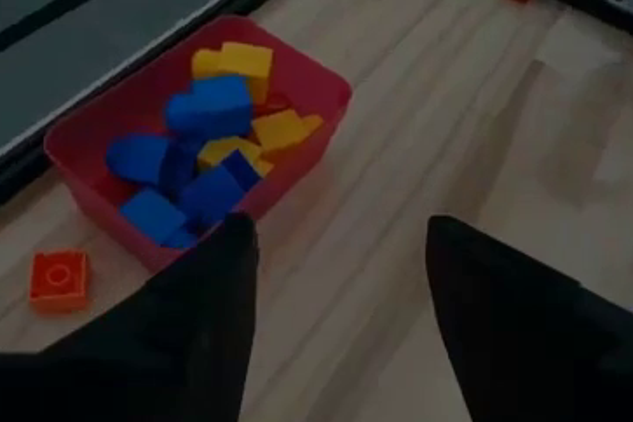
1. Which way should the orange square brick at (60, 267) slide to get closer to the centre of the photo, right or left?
right
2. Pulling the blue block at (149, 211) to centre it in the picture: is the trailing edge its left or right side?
left
